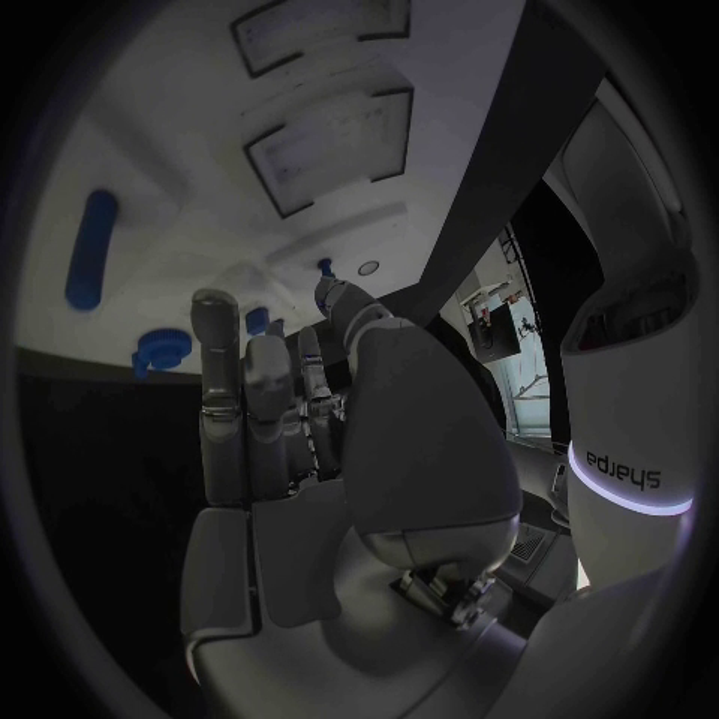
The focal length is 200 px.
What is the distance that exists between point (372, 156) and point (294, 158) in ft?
0.11

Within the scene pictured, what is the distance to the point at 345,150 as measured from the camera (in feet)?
0.23

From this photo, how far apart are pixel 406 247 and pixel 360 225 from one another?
73 millimetres

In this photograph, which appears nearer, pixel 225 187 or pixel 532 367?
pixel 225 187

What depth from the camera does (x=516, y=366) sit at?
3.19 metres

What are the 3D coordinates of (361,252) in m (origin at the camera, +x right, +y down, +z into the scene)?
(0.006, -0.075, 0.168)

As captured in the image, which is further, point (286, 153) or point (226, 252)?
point (226, 252)

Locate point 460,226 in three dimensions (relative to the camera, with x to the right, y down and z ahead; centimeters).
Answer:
(11.4, -11.4, 18.3)

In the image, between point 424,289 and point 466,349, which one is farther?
point 466,349

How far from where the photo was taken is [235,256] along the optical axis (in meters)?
0.12

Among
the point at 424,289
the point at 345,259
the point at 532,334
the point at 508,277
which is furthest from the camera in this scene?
the point at 532,334

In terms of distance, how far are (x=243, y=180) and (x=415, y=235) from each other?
15.1 cm

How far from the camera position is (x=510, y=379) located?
3.26m

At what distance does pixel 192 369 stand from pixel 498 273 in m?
2.04

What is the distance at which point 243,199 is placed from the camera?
0.286ft

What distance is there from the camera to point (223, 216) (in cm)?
8.9

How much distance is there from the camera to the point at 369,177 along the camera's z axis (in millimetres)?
85

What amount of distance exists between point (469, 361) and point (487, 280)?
0.58 meters

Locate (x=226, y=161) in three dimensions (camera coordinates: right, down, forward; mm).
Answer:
(-59, -73, 64)

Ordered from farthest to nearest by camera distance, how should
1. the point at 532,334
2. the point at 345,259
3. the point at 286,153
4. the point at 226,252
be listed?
the point at 532,334
the point at 345,259
the point at 226,252
the point at 286,153

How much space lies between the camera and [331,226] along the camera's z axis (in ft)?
0.43

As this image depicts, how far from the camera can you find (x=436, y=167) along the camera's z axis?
0.10 metres

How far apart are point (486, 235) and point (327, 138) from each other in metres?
0.25
